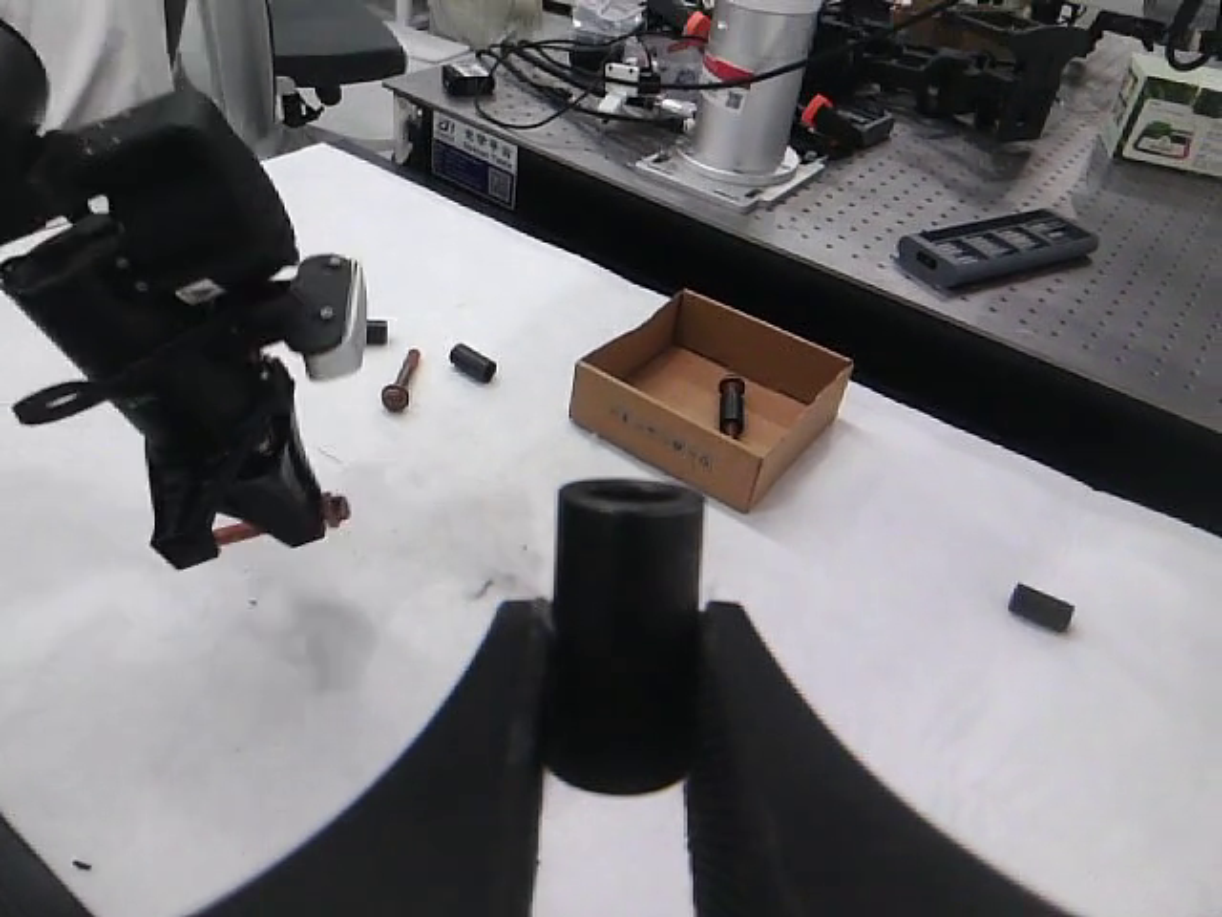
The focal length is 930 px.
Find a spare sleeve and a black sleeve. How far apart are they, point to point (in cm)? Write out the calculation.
Spare sleeve: pixel (472, 362), depth ~ 69.3 cm
Black sleeve: pixel (629, 554), depth ~ 10.8 cm
Difference in the image plane ~ 12.7 cm
Depth difference = 69.3 - 10.8 = 58.5 cm
Straight-line distance = sqrt(difference in the image plane**2 + depth difference**2) = sqrt(12.7**2 + 58.5**2) = 59.9 cm
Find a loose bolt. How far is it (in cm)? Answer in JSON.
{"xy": [398, 388], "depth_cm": 65.5}
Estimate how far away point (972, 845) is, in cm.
45.4
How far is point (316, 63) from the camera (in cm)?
197.9
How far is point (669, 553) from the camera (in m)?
0.110
